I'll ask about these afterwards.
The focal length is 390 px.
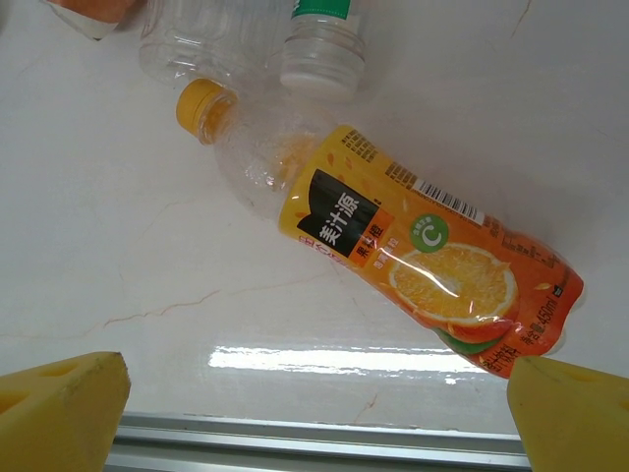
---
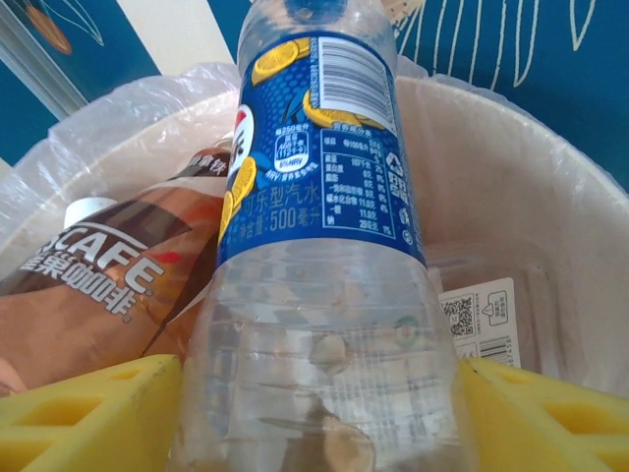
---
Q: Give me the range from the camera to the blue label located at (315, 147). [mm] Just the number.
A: 96
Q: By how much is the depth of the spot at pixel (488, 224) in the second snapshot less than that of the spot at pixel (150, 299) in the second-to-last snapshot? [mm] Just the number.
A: 74
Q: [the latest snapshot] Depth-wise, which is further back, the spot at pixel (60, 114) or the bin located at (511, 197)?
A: spot at pixel (60, 114)
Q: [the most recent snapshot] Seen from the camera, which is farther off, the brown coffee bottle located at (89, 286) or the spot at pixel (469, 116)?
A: spot at pixel (469, 116)
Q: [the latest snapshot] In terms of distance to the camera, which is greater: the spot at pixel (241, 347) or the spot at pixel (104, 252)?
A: spot at pixel (104, 252)
